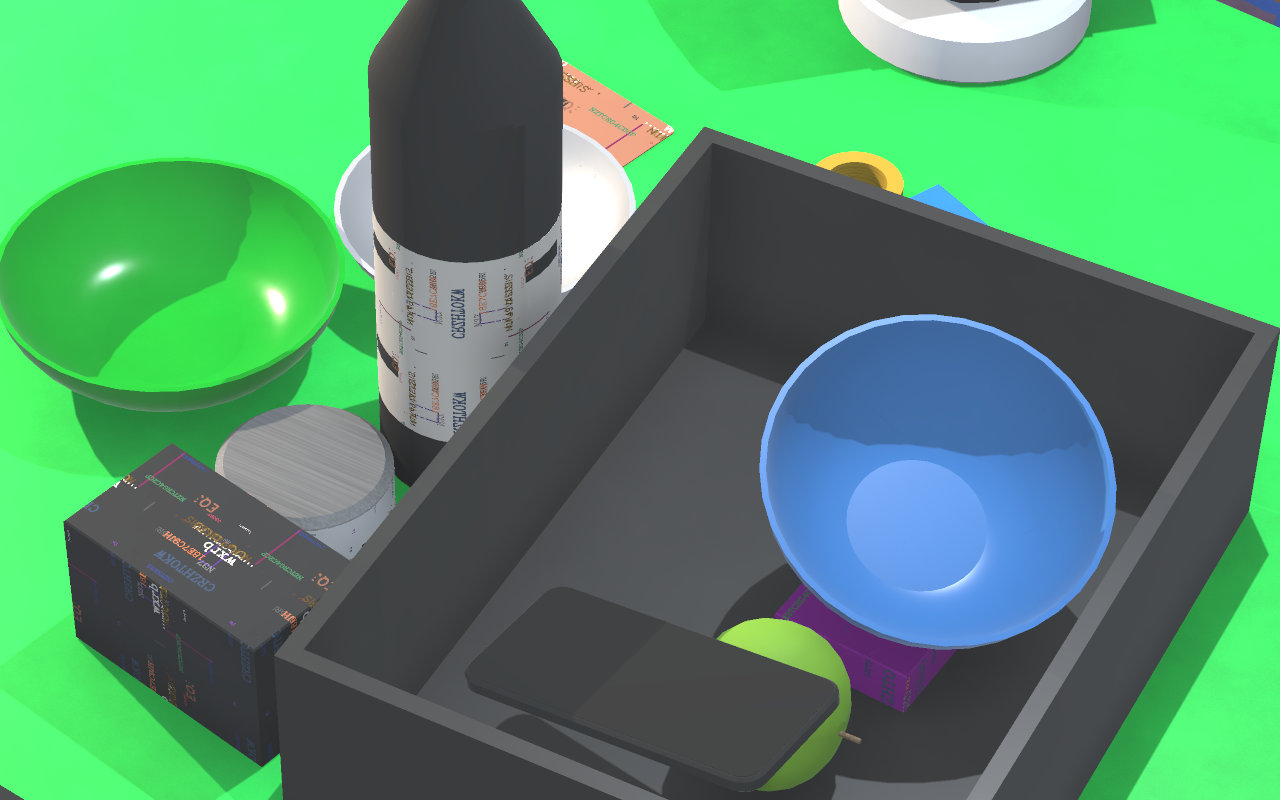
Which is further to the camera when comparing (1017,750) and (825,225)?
(825,225)

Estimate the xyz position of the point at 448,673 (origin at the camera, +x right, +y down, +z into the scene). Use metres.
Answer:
(-0.088, 0.126, 1.865)

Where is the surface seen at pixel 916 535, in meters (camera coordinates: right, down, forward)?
(0.128, 0.063, 1.878)

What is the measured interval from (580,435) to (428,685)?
6.03 inches

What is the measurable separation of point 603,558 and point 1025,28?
43.3cm

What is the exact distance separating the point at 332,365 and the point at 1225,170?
0.490 metres

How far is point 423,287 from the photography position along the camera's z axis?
6.098 feet

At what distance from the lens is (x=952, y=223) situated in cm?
192.2

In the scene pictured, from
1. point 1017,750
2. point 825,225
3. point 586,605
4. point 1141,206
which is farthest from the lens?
point 1141,206

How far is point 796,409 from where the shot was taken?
73.10 inches

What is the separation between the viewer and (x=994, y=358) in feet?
6.151

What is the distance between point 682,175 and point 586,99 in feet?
0.784

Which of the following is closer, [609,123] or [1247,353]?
[1247,353]

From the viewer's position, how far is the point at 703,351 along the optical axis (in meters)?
2.026

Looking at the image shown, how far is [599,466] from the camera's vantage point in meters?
1.965

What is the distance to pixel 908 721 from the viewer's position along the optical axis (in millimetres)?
1849

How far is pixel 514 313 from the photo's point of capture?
1.872 metres
